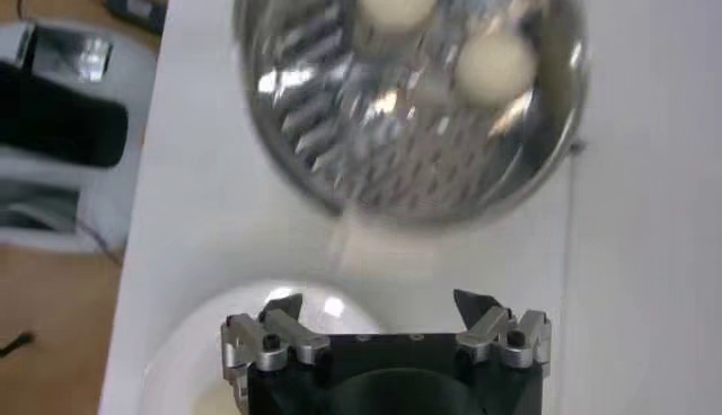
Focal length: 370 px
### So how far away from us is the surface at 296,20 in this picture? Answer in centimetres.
Looks like 35 centimetres.

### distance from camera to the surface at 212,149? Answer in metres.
Maybe 0.47 metres.

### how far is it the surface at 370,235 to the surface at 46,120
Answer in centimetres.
I get 85 centimetres.

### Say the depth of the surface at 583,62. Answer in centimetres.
Approximately 32 centimetres.

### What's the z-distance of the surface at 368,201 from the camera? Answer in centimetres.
The surface at 368,201 sits about 35 centimetres away.

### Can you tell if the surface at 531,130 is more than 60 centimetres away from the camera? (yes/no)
no

